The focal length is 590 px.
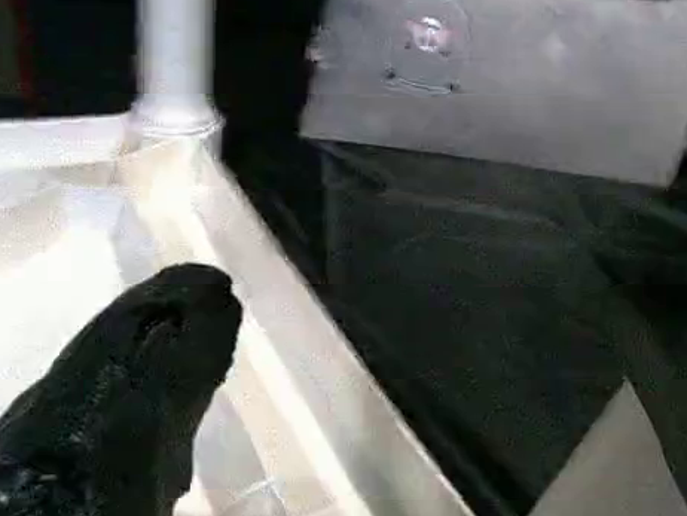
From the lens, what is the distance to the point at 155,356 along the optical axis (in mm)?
75

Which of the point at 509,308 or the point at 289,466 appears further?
the point at 509,308

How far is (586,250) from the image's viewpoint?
32.9 centimetres

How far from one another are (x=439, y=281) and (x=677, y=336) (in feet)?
0.713

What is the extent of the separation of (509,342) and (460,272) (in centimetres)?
4.8

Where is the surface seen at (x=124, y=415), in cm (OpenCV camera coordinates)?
(-2.5, 1.8, 6.9)

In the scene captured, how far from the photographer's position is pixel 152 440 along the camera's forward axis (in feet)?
0.244

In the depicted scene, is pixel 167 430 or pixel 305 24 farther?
pixel 305 24

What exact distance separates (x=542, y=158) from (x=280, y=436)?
0.271m

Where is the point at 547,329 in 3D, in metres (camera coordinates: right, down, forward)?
(0.098, 0.034, 0.277)

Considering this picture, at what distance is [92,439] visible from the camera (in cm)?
6.2

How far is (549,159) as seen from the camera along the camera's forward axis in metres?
0.390

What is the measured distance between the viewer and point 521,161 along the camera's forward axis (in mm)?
389

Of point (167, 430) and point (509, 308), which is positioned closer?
point (167, 430)

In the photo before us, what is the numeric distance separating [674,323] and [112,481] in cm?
7.2

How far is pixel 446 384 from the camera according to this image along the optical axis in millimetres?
246

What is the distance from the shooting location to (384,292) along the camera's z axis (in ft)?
0.924
